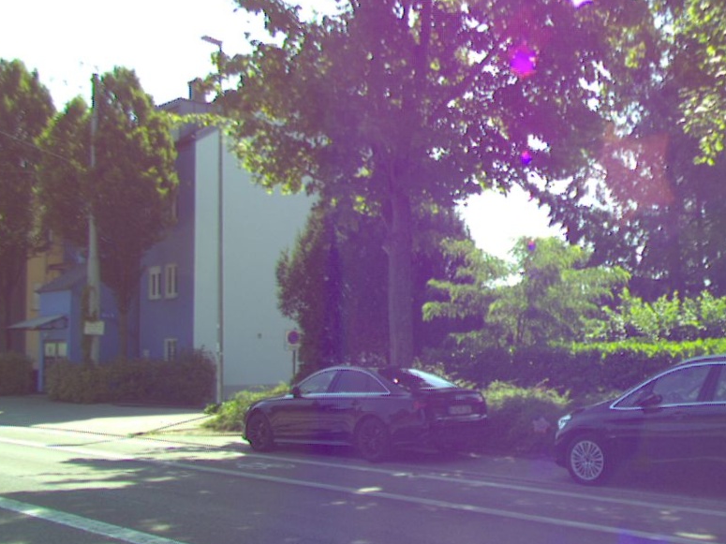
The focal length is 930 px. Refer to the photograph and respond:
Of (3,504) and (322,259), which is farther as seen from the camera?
(322,259)

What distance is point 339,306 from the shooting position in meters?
24.6

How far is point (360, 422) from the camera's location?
46.8ft

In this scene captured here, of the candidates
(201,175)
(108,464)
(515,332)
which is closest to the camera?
(108,464)

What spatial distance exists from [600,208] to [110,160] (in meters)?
18.2

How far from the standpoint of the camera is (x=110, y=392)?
3252cm

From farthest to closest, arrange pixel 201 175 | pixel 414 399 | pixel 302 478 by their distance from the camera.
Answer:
pixel 201 175 > pixel 414 399 > pixel 302 478

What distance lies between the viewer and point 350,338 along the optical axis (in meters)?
24.7

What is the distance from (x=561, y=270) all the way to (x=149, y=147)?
1814cm

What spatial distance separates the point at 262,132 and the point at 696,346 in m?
11.2

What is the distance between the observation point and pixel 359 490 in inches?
436

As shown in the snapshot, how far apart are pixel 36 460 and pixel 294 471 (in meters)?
4.37

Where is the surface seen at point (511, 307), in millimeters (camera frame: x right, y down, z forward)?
(3314, 768, 20550)

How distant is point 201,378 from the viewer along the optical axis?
34.2m

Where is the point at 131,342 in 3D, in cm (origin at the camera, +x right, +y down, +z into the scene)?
(-868, 268, 3794)

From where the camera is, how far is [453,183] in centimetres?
1813

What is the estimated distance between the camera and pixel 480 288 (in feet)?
75.1

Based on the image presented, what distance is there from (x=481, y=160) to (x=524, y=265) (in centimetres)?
493

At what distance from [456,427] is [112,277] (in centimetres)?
2210

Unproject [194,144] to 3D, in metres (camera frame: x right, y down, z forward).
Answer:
(-5.85, -4.41, 35.53)

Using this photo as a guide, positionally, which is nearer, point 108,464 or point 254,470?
point 254,470

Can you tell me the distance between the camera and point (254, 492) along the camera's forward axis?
10836 millimetres

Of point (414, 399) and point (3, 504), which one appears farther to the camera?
point (414, 399)
